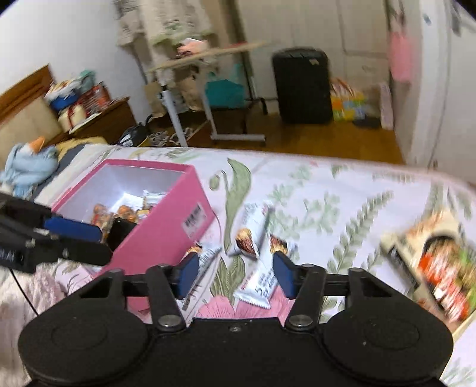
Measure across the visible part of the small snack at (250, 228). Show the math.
Physical size ~ 3.5 cm
Edge pixels: (241, 226), (265, 233)
Size in the image = sqrt((265 - 241)**2 + (233 - 226)**2) = 25 px
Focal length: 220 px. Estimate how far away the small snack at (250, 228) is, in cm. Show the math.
Depth = focal length * physical size / size in the image = 220 * 3.5 / 25 = 30.8 cm
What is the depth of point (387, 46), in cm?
94.1
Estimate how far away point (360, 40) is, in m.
1.01
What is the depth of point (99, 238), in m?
0.19
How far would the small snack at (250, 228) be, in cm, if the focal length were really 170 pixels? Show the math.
Depth = focal length * physical size / size in the image = 170 * 3.5 / 25 = 23.8 cm
